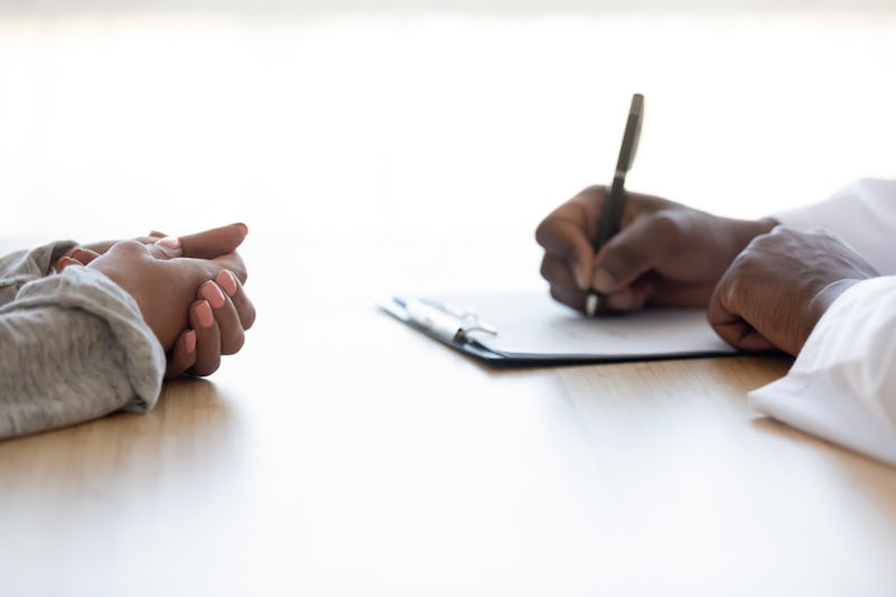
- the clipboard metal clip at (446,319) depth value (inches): 50.2
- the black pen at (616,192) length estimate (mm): 143
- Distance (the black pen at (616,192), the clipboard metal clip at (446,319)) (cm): 16.3
